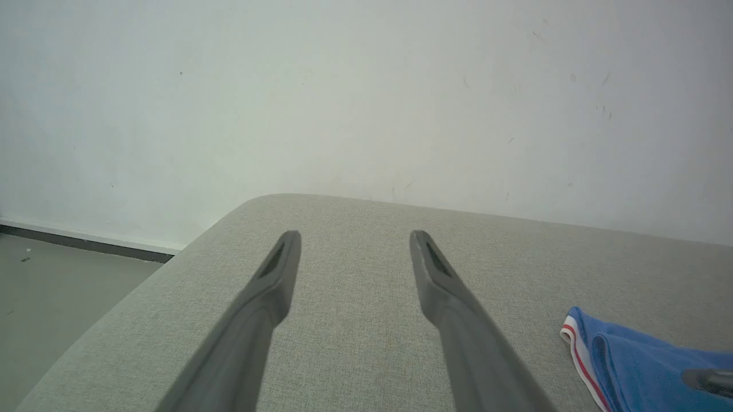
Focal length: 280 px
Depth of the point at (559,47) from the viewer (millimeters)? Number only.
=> 541
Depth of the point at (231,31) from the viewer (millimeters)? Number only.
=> 633
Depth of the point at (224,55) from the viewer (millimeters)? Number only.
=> 656
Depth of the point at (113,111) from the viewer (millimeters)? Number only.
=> 763
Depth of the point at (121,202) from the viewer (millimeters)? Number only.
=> 904
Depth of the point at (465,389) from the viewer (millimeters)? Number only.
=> 62
